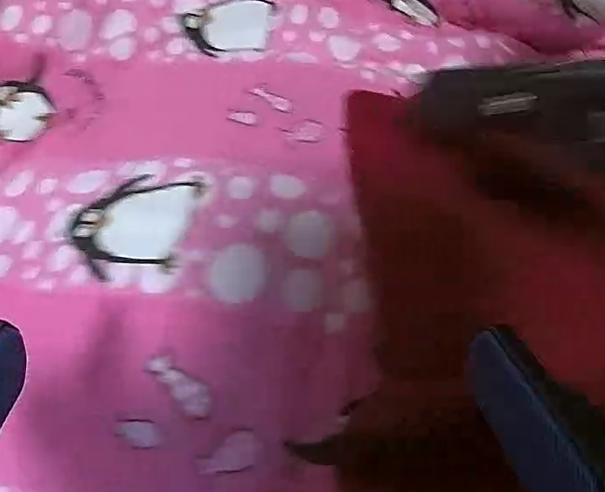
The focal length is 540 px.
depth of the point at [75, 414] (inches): 5.8
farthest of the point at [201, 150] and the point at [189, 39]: point at [189, 39]
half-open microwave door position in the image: Can't see any half-open microwave door.
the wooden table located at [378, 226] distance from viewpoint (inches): Not in the image.
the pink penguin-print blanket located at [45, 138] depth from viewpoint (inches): 8.9
